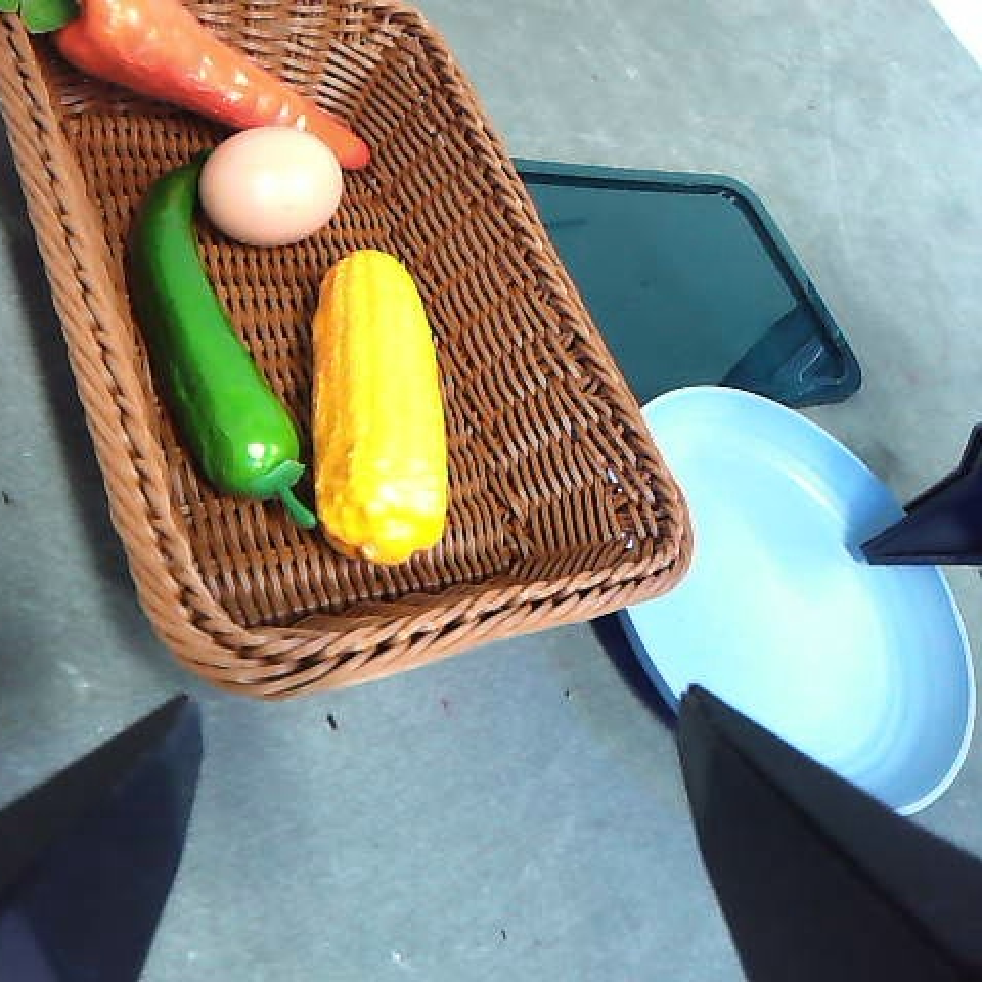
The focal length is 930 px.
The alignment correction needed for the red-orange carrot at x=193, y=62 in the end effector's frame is 9.3 centimetres left and 9.9 centimetres up.
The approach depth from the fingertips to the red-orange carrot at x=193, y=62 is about 27.4 centimetres.
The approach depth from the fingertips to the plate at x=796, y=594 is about 28.5 centimetres.
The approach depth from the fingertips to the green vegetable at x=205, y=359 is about 19.8 centimetres.
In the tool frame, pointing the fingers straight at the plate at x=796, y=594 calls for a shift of 16.4 centimetres right and 12.6 centimetres down.
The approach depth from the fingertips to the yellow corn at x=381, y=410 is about 19.2 centimetres.
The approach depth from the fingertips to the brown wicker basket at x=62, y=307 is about 16.2 centimetres.
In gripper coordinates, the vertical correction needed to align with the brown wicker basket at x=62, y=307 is 2.7 centimetres up.
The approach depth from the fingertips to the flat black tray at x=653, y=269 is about 42.1 centimetres.
